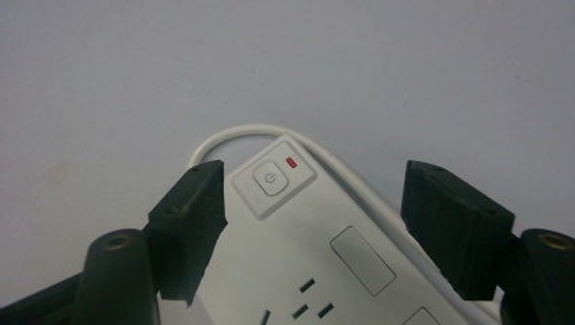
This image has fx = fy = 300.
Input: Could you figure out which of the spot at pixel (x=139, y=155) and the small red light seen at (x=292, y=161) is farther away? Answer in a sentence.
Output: Seen from the camera, of the spot at pixel (x=139, y=155) and the small red light seen at (x=292, y=161) the further one is the spot at pixel (x=139, y=155).
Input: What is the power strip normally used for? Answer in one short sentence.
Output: It is used to supply electricity to several devices from one outlet.
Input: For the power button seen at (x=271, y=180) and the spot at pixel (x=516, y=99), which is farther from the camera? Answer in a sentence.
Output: Of the power button seen at (x=271, y=180) and the spot at pixel (x=516, y=99), the more remote from the camera is the spot at pixel (x=516, y=99).
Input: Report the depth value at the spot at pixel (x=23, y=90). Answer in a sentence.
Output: From where the picture was taken, the spot at pixel (x=23, y=90) is about 247 millimeters away.
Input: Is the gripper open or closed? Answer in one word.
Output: Open
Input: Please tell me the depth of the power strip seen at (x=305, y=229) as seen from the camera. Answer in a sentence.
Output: The distance from the camera to the power strip seen at (x=305, y=229) comes out to 143 millimeters.
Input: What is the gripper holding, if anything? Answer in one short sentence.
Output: The gripper is not holding anything.
